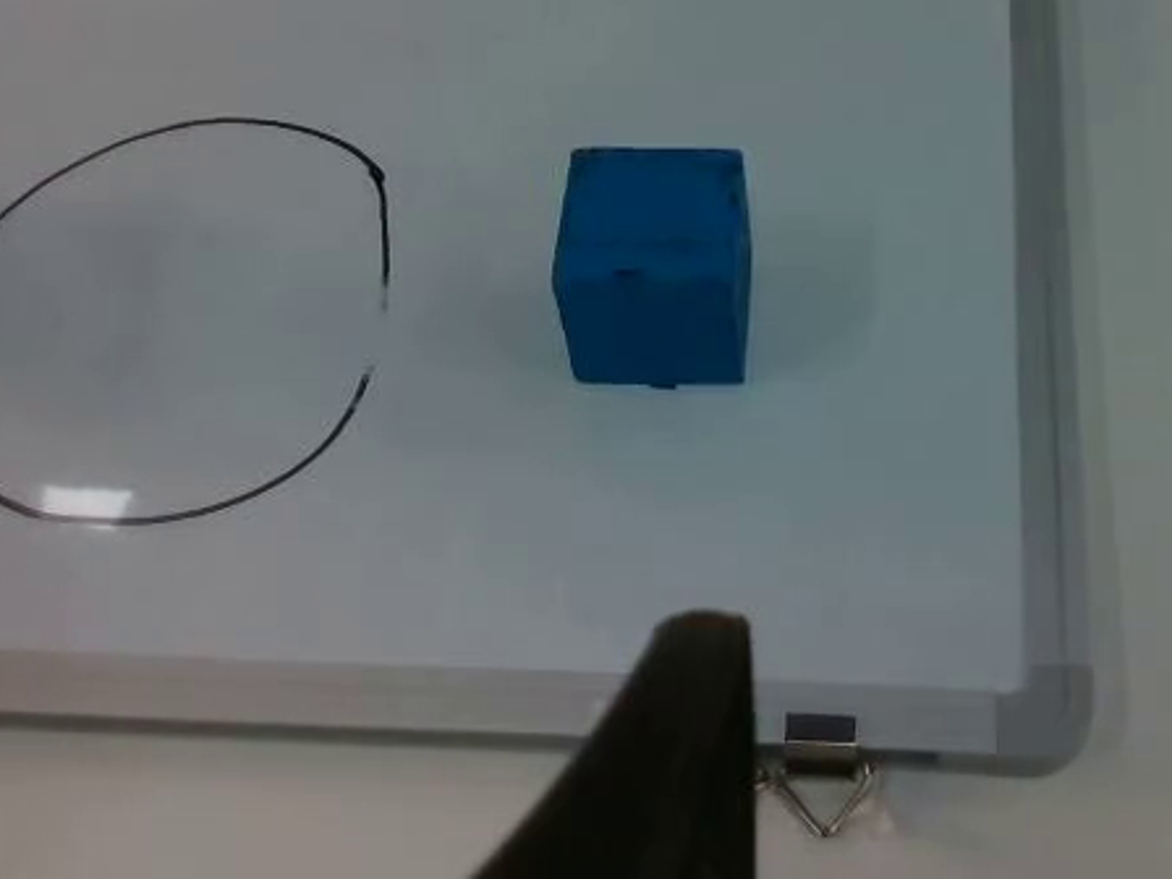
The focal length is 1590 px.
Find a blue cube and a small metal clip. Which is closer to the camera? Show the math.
Blue cube: at (655, 226), depth ≈ 43.1 cm
Small metal clip: at (817, 749), depth ≈ 38.9 cm
Depths: 38.9 < 43.1
Answer: small metal clip
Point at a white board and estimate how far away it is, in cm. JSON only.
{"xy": [474, 9], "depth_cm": 57.6}
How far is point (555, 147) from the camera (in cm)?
53.0
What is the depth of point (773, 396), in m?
0.461
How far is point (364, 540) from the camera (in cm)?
43.6
